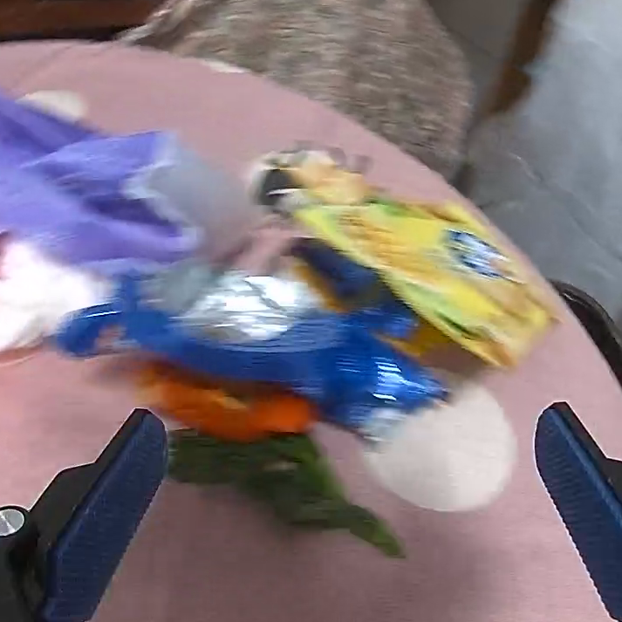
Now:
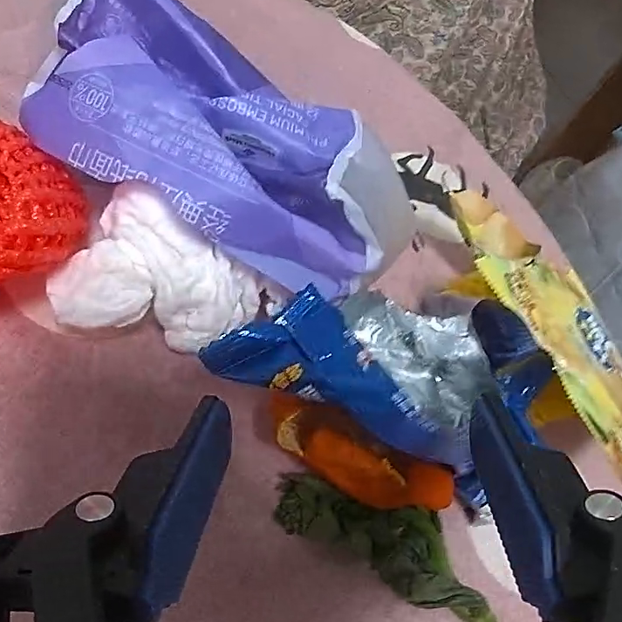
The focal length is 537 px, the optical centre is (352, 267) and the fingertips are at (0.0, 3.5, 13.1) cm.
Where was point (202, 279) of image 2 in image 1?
[72, 292]
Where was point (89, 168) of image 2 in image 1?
out of view
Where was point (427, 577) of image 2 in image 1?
[310, 500]
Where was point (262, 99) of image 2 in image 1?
[84, 145]
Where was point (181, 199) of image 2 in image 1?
[35, 237]
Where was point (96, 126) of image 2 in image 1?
out of view
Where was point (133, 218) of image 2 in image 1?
[10, 262]
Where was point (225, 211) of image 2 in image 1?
[67, 235]
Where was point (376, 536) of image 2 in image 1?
[253, 470]
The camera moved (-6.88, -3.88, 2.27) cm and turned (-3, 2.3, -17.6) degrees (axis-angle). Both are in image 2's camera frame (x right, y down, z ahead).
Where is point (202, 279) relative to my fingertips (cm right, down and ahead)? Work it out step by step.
In image 1: (72, 292)
Lens distortion: too large to triangulate
Depth by eye ≈ 16.4 cm
Right of the camera = (x − centre x) × depth ÷ focal length = (202 − 352) × 16.4 ÷ 537 = -4.6 cm
Down from the camera = (y − centre y) × depth ÷ focal length = (279 − 267) × 16.4 ÷ 537 = 0.4 cm
From the fingertips = (right, down, depth) − fingertips = (-4.6, 0.4, 16.4) − (0.0, 3.5, 13.1) = (-4.6, -3.1, 3.3) cm
Would closing now pinch that exact spot? no
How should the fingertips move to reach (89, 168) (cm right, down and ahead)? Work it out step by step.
In image 1: out of view, so can't triangulate
Depth by eye ≈ 14.9 cm
Right of the camera ≈ -8.1 cm
Down from the camera ≈ -3.0 cm
From the fingertips = (right, down, depth) − fingertips = (-8.1, -3.0, 14.9) − (0.0, 3.5, 13.1) = (-8.1, -6.5, 1.8) cm
Would closing now pinch that exact spot? no
